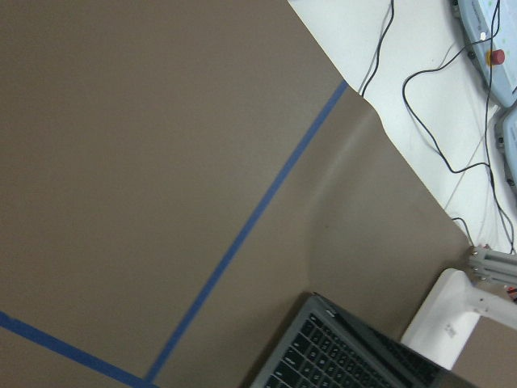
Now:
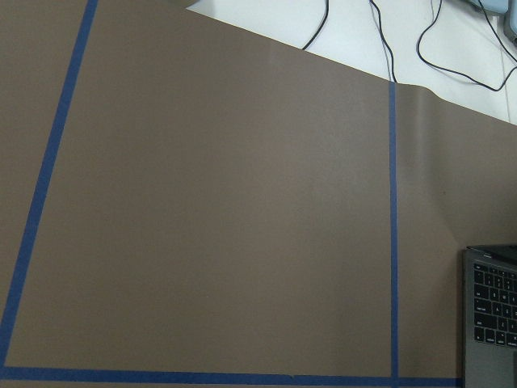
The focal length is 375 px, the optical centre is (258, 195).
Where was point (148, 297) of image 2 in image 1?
out of view
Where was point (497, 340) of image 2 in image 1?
out of view
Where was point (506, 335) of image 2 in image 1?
out of view
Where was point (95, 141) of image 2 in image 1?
out of view
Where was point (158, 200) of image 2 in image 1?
out of view
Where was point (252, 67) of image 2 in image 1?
out of view
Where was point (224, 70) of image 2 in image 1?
out of view
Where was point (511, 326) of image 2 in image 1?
out of view
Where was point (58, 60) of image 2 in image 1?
out of view
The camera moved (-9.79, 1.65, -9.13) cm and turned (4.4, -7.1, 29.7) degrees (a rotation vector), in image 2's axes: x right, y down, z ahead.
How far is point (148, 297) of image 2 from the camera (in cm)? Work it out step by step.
In image 1: out of view, so can't triangulate
Depth: about 35.9 cm
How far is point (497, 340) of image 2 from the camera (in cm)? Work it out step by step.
In image 1: out of view, so can't triangulate
Depth: about 49.8 cm
